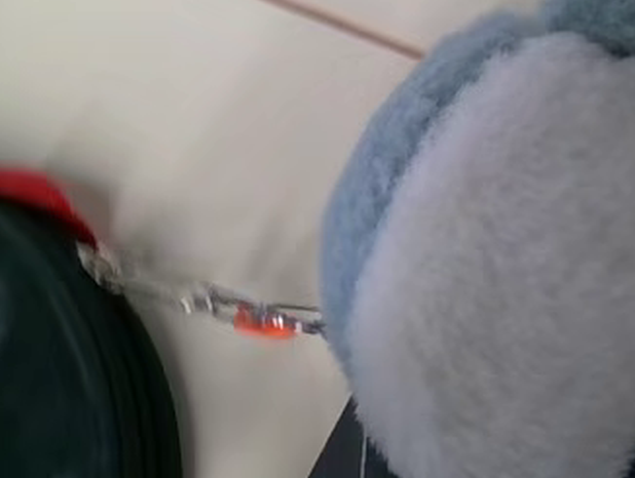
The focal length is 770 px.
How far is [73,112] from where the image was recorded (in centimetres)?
16.9

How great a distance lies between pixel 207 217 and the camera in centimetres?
15.6

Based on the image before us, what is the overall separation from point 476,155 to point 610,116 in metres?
0.012

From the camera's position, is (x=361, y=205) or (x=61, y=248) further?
(x=61, y=248)

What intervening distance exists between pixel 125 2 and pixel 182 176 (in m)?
0.047

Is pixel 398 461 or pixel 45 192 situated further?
pixel 45 192

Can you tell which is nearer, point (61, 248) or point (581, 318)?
point (581, 318)

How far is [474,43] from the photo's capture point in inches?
2.73

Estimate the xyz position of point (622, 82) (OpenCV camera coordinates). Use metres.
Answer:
(0.025, -0.013, 0.062)

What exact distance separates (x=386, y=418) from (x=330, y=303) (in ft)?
0.041

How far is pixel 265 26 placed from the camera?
6.81 inches

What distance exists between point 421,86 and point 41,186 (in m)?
0.108

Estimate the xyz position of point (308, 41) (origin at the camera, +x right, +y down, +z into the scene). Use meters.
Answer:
(-0.001, -0.042, 0.170)

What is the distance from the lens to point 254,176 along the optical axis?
15.9cm

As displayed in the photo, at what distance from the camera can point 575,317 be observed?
5.5cm

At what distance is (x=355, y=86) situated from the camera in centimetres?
16.4

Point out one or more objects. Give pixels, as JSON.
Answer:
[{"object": "short chain", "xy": [195, 301]}]

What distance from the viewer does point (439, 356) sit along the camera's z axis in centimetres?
5.7
